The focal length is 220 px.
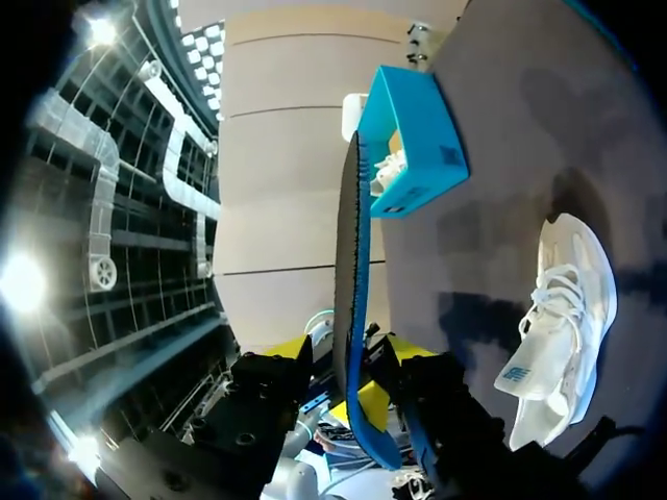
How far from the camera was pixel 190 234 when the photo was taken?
5.857 metres

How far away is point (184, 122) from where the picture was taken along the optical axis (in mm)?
4066

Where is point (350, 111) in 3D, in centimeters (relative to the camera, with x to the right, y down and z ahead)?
(2.0, -112.2, 144.2)

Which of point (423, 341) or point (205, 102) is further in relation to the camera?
point (205, 102)

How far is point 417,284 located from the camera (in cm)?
64.9

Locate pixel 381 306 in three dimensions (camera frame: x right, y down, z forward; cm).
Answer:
(28.4, 42.5, 179.7)

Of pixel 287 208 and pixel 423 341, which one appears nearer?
pixel 423 341

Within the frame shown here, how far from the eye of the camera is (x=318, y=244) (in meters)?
1.673

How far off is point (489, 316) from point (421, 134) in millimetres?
364

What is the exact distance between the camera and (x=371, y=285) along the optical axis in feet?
5.706

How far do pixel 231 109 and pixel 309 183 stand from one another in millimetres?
1052

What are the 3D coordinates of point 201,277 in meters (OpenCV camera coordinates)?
(-5.128, 0.748, 6.436)

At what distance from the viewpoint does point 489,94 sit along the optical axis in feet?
0.803

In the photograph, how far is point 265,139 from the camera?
63.04 inches

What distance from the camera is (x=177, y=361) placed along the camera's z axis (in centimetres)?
430.8

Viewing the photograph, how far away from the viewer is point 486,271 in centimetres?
35.1

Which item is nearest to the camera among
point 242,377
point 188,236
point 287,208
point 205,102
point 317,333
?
point 242,377

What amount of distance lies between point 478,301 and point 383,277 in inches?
53.48

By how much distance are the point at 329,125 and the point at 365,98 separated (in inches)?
15.99

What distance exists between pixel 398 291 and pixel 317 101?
175.0 centimetres

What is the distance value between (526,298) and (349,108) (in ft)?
5.629

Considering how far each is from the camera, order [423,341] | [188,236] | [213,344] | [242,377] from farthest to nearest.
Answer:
[213,344]
[188,236]
[423,341]
[242,377]

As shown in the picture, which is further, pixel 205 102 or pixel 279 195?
pixel 205 102
